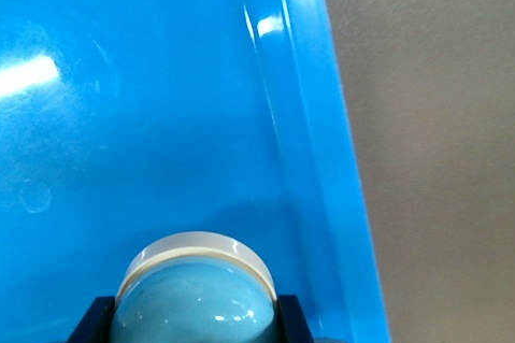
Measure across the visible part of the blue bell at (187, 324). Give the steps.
True size ≈ 5.4 cm
Edge pixels: (112, 324), (277, 324)
Apparent size = 277 - 112 = 165 px
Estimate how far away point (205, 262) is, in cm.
13.9
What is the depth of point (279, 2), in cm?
14.0
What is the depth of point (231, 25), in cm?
16.5
